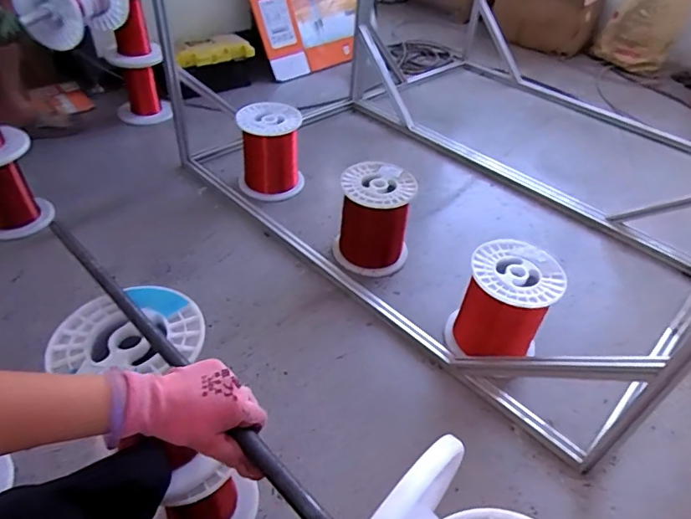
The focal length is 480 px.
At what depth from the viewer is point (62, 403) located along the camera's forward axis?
38.9 cm

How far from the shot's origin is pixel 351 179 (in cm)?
122.8

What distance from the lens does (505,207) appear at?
1602mm

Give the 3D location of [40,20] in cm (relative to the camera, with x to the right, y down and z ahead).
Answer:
(-94.3, -73.8, 149.0)

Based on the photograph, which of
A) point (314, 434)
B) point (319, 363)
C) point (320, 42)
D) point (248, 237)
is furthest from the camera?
point (320, 42)

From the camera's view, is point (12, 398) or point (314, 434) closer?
point (12, 398)

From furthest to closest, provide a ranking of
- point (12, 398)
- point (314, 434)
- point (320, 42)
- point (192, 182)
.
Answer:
point (320, 42), point (192, 182), point (314, 434), point (12, 398)

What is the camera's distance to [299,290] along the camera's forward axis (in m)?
1.245

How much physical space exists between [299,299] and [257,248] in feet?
0.707

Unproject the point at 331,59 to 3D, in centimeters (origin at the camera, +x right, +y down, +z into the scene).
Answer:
(-6.7, -96.8, 233.0)

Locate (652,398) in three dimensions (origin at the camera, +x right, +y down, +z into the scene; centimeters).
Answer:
(47.3, 21.4, 74.2)

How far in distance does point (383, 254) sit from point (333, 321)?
0.233 meters

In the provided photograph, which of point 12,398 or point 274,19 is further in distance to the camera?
point 274,19

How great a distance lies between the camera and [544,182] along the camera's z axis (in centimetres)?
171.1

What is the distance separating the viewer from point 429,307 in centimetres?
125.0

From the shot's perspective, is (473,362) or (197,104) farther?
(197,104)

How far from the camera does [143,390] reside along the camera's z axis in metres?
0.416

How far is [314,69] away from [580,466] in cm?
200.5

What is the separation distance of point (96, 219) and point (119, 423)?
1.271 m

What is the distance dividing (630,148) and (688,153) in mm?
223

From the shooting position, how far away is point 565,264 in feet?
4.635

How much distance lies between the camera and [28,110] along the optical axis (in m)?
1.876

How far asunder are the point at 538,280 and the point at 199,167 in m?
1.125
